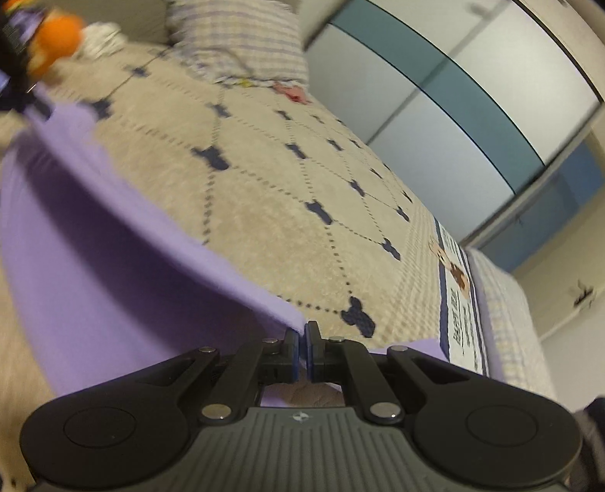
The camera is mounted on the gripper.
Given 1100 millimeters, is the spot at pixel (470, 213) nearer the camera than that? No
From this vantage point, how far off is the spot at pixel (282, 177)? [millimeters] 509 millimeters
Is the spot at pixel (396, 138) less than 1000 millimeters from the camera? No
